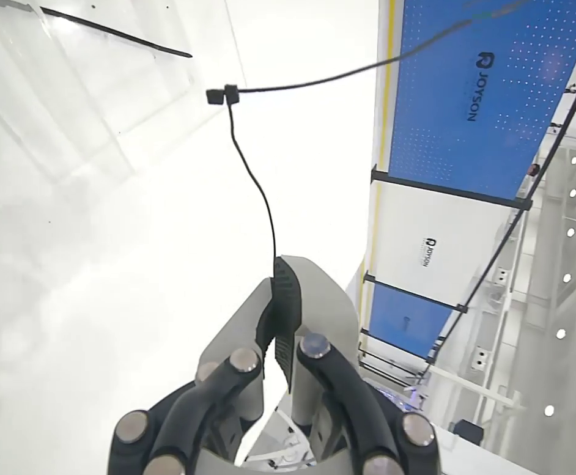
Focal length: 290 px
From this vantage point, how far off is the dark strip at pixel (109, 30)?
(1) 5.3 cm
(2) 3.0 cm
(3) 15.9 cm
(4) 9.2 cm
(3) 15.9 cm
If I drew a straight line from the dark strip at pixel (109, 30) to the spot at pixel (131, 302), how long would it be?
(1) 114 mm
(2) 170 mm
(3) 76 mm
(2) 170 mm
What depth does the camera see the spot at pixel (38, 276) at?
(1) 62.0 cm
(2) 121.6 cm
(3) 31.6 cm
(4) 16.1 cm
(4) 16.1 cm
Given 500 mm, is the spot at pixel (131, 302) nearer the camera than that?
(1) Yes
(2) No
(1) Yes
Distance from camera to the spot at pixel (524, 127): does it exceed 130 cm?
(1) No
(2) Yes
(2) Yes
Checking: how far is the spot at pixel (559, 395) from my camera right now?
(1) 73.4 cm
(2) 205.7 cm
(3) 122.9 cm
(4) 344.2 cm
(4) 344.2 cm
